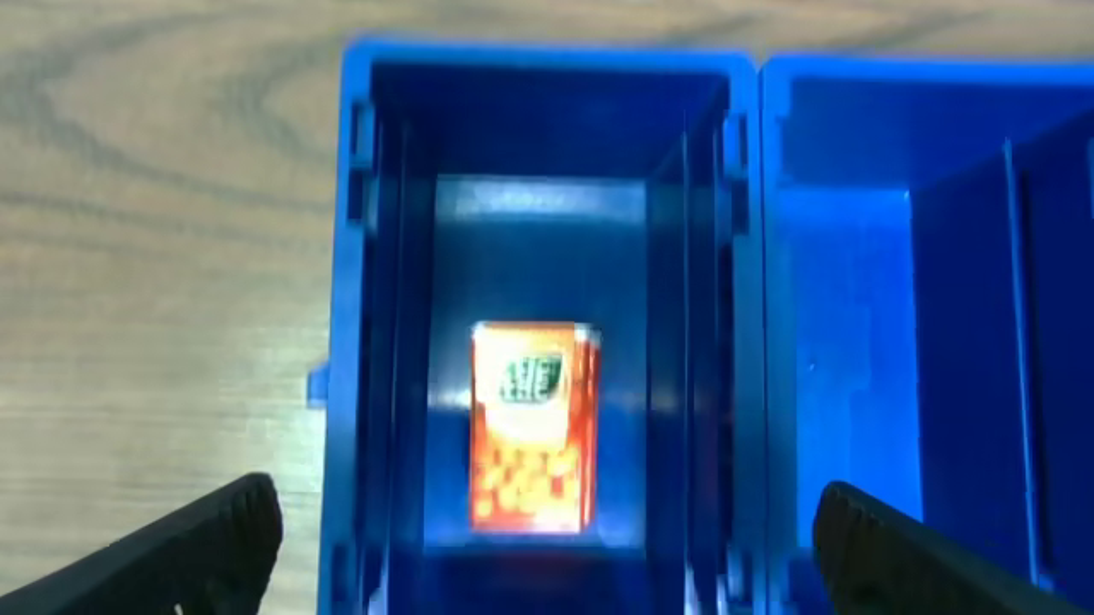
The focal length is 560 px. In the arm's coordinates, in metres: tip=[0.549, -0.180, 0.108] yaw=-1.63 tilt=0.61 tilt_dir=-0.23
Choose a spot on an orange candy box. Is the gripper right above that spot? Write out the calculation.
Orange candy box: pixel (534, 448)
Spot straight below the gripper: (524, 463)
Error right in the image ≈ 0.003 m
Error up in the image ≈ 0.004 m
Image right, in the arm's axes = (cos(yaw), sin(yaw)) = (cos(-1.63), sin(-1.63)) = (-0.059, -0.998)
Image up, in the arm's axes = (-sin(yaw), cos(yaw)) = (0.998, -0.059)
Move = error right * image right + error up * image up = 0.003 * (-0.059, -0.998) + 0.004 * (0.998, -0.059) = (0.004, -0.003) m
Goal = tip + move = (0.549, -0.180) + (0.004, -0.003) = (0.553, -0.183) m
Length of the move = sqrt(0.004^2 + (-0.003)^2) = 0.005 m
Lined up (within 0.02 m)? 0.005 < 0.02, so yes
